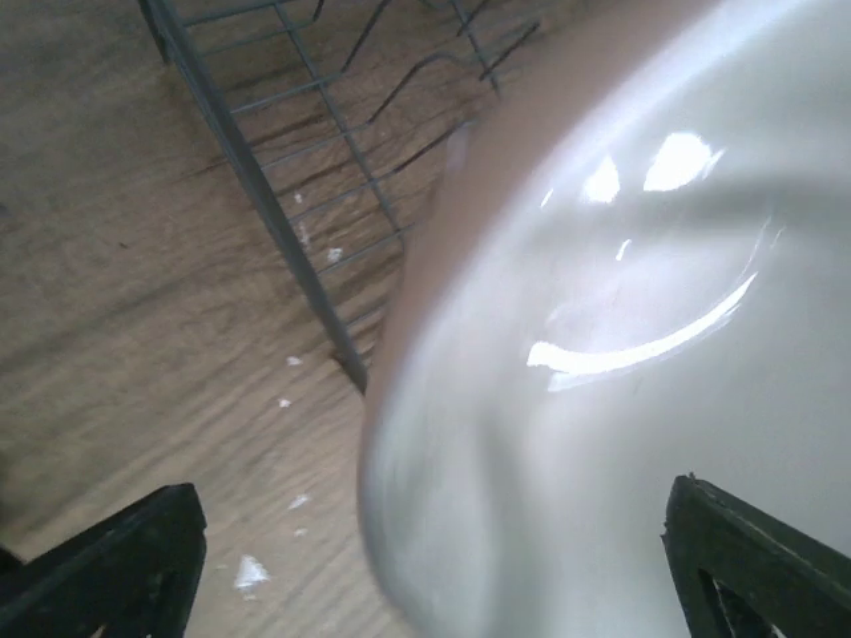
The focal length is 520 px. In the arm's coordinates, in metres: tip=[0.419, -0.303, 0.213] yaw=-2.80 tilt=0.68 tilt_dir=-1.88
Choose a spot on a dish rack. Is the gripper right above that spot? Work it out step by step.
Dish rack: pixel (480, 39)
Spot straight below the gripper: (270, 421)
Error right in the picture ≈ 0.131 m
Error up in the picture ≈ 0.245 m
Picture right, in the arm's axes = (cos(yaw), sin(yaw)) = (cos(-2.80), sin(-2.80)) = (-0.942, -0.335)
Picture up, in the arm's axes = (-sin(yaw), cos(yaw)) = (0.335, -0.942)
Move = error right * picture right + error up * picture up = 0.131 * (-0.942, -0.335) + 0.245 * (0.335, -0.942) = (-0.041, -0.275) m
New position = tip + move = (0.419, -0.303) + (-0.041, -0.275) = (0.378, -0.578) m
Distance to move = sqrt((-0.041)^2 + (-0.275)^2) = 0.278 m
Lined up (within 0.02 m)? 0.278 >= 0.02, so no
